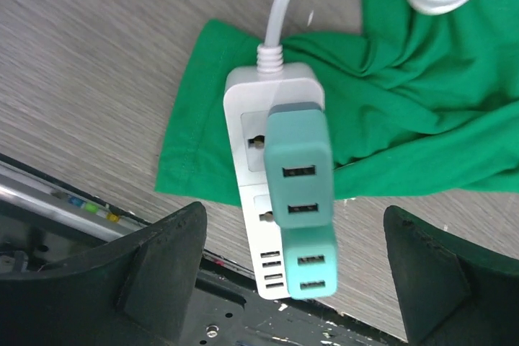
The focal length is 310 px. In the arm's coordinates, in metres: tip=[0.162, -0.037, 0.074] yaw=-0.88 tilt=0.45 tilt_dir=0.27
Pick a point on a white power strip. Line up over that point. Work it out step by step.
White power strip: pixel (257, 90)
Spot straight below the gripper: (293, 212)
Gap right in the picture: about -0.011 m
Gap up in the picture: about 0.054 m
Picture right, in the arm's axes = (cos(yaw), sin(yaw)) = (cos(-0.88), sin(-0.88)) = (0.637, -0.771)
Picture up, in the arm's axes = (-sin(yaw), cos(yaw)) = (0.771, 0.637)
Move = gap right * picture right + gap up * picture up = -0.011 * (0.637, -0.771) + 0.054 * (0.771, 0.637) = (0.035, 0.043) m
Goal = tip + move = (0.162, -0.037) + (0.035, 0.043) = (0.197, 0.006) m
Length of the move = sqrt(0.035^2 + 0.043^2) = 0.055 m
Already lined up (within 0.02 m)? 0.055 >= 0.02, so no
